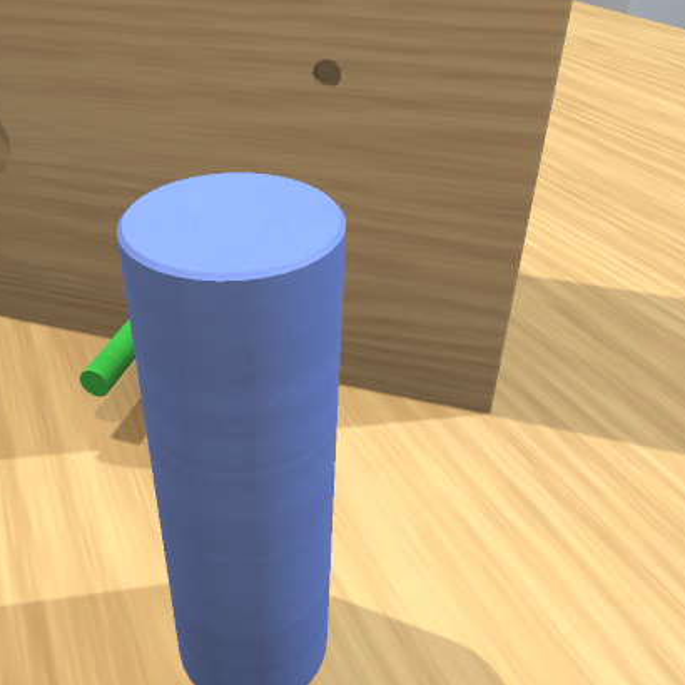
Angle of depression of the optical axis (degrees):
37
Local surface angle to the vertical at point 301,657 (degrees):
0
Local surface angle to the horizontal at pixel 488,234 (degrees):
90
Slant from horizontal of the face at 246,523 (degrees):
90
